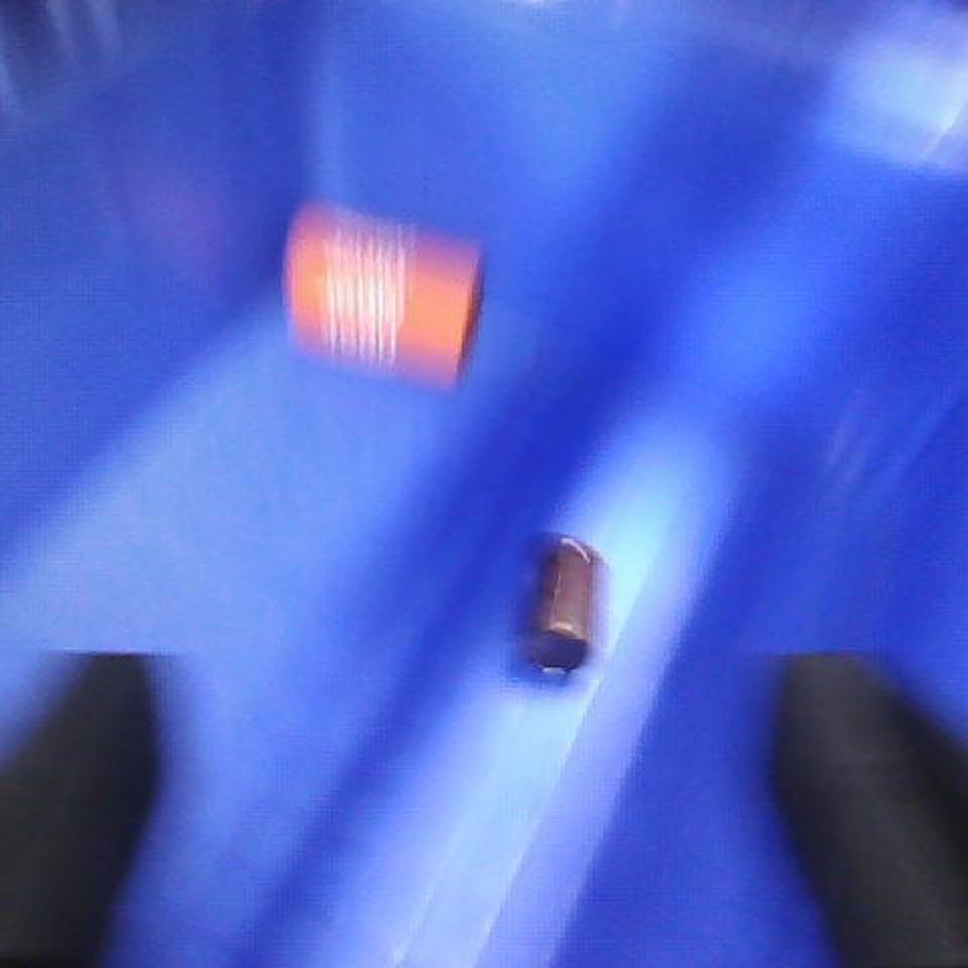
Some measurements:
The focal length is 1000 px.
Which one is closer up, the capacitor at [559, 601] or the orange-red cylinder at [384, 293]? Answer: capacitor
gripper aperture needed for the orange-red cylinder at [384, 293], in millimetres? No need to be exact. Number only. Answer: 89
